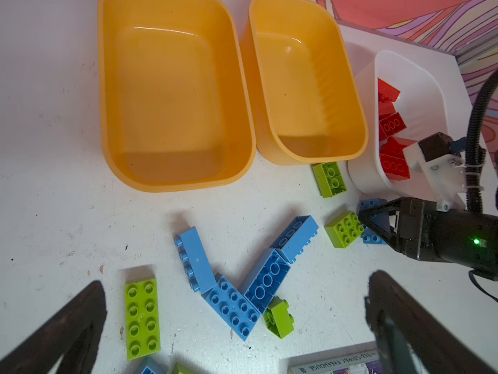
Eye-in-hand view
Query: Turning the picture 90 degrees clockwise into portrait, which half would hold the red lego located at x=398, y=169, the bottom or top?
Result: bottom
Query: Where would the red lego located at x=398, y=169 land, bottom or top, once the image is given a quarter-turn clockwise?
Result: bottom
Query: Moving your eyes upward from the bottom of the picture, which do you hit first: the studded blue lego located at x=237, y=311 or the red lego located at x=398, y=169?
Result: the studded blue lego
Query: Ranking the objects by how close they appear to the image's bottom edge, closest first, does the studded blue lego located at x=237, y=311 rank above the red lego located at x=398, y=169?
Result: yes
